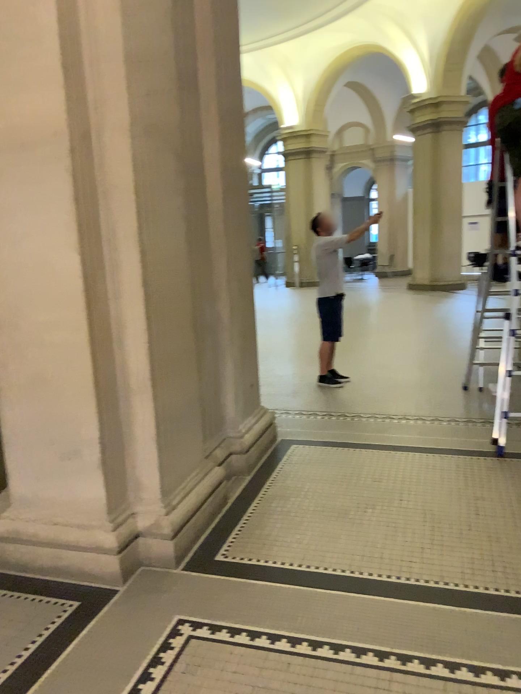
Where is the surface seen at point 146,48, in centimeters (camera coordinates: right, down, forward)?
(-51, -131, 255)

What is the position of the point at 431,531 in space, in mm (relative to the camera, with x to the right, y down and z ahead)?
(851, 935, 2889)

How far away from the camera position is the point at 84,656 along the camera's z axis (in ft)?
6.99

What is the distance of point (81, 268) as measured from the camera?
2.46 meters

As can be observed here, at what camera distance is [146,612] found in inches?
93.3

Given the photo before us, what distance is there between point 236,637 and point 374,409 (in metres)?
2.90

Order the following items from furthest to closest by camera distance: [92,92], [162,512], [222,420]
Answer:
[222,420] > [162,512] > [92,92]

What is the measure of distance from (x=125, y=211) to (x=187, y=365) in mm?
887

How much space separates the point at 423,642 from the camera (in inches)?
83.6

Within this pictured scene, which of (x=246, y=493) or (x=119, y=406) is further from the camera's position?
(x=246, y=493)

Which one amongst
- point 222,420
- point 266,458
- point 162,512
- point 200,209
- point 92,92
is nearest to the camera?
point 92,92

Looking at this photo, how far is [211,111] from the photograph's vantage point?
11.4 ft

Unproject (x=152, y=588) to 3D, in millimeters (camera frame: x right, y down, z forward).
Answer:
(-483, 1073, 2541)

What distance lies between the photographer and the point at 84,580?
2.61 meters

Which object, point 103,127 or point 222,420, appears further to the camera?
point 222,420

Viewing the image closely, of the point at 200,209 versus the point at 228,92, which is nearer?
the point at 200,209

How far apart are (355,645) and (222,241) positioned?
2386 mm

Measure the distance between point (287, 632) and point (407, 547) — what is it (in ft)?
2.66

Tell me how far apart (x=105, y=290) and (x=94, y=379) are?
1.34ft

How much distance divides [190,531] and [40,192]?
177 centimetres

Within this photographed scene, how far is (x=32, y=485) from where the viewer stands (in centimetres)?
273

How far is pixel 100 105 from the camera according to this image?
2496mm

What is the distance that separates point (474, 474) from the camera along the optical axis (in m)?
3.53
